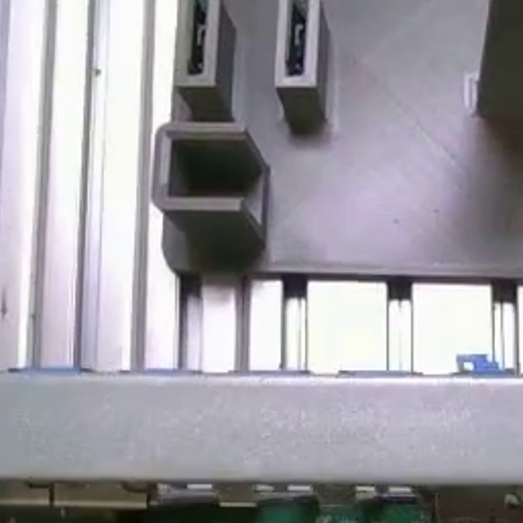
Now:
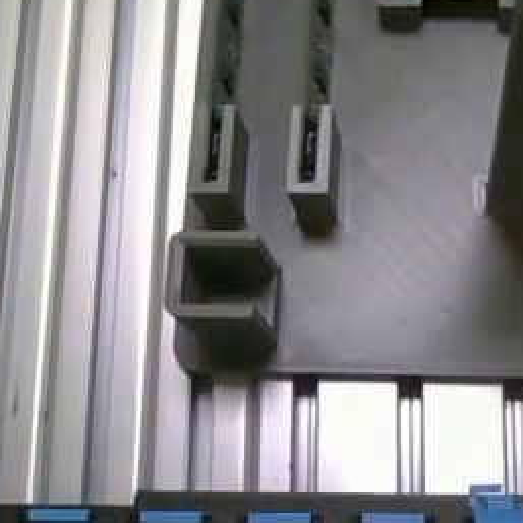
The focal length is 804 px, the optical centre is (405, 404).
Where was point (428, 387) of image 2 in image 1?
[417, 288]
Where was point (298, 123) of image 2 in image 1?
[285, 13]
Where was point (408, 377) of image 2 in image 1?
[397, 277]
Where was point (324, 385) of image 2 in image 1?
[313, 285]
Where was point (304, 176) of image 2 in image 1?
[292, 69]
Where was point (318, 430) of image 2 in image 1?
[307, 330]
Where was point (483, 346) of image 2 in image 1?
[473, 246]
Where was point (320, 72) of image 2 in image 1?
out of view
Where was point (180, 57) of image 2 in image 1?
out of view
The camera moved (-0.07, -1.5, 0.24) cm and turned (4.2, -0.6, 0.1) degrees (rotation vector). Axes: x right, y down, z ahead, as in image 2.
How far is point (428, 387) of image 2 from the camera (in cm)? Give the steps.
Same point in image 1: (417, 288)
Lens distortion: small
Without the rotation = (417, 288) rotated by (-4.2, 0.6, -0.1) degrees = (425, 348)
Shift in y = 348 - 387 = -39 px
Pixels from centre = 348 - 404 = -56 px
Depth = (focal length * move down - pixels from centre * move ahead) / shift = (804 * (-1.5) - (-56) * 0.24) / (-39) = (-1206 - (-13.44)) / (-39) = -1192.56 / (-39) = 30.6 cm
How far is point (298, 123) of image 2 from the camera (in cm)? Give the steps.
Same point in image 1: (285, 13)
Lens distortion: small
Without the rotation = (285, 13) rotated by (-4.2, 0.6, -0.1) degrees = (297, 84)
Shift in y = 84 - 123 = -39 px
Pixels from centre = 84 - 404 = -320 px
Depth = (focal length * move down - pixels from centre * move ahead) / shift = (804 * (-1.5) - (-320) * 0.24) / (-39) = (-1206 - (-76.8)) / (-39) = -1129.2 / (-39) = 29.0 cm
